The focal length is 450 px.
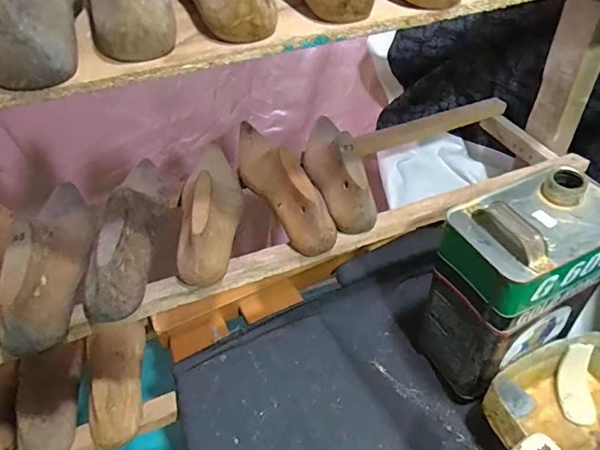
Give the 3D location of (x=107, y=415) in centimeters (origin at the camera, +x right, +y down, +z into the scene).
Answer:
(-21.5, 21.4, 50.8)

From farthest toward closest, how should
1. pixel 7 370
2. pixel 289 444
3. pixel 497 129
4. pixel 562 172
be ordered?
pixel 497 129 > pixel 7 370 > pixel 289 444 > pixel 562 172

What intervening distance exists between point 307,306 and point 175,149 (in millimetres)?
433

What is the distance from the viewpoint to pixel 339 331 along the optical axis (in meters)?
0.63

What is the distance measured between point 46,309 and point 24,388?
0.23 metres

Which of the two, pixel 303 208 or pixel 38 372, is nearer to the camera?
pixel 303 208

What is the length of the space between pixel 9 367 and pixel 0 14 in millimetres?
478

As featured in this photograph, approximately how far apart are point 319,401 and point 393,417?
91 mm

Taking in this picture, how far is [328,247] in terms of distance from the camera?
1.615 ft

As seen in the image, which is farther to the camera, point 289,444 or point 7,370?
point 7,370

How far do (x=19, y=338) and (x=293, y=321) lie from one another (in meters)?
0.34

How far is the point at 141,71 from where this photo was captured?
0.31m

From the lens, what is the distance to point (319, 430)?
0.53 m

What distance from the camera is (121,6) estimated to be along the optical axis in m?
0.29

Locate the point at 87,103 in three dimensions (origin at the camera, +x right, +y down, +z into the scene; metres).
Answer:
(-0.341, -0.195, 0.730)

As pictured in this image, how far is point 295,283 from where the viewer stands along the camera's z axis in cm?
68.3

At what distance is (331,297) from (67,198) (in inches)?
14.69

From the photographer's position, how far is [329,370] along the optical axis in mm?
579

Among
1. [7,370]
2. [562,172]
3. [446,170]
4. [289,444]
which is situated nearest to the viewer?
[562,172]

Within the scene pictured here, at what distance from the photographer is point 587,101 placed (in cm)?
62.2

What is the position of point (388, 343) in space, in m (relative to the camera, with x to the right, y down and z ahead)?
(0.126, 0.168, 0.634)

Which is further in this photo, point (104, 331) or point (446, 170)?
point (446, 170)

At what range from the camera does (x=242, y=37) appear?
32.6 centimetres
